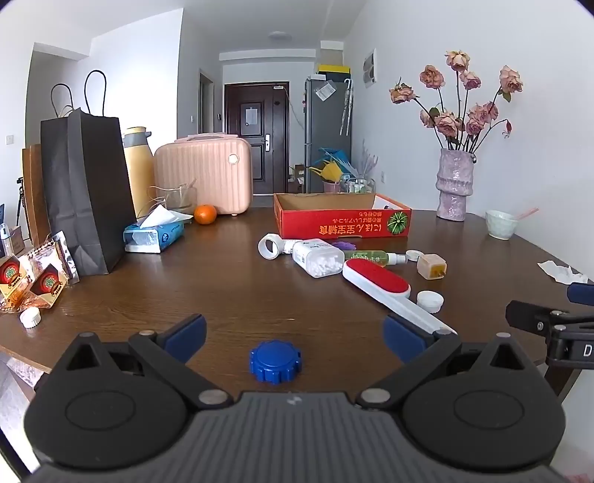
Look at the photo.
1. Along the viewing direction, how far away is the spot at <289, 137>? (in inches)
188.3 in
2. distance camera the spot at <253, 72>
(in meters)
4.262 m
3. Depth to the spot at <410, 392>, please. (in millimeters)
60 mm
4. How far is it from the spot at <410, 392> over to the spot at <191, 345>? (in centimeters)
9.7 cm
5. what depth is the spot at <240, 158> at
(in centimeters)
76.8 cm
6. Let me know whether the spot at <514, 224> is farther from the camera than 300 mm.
yes
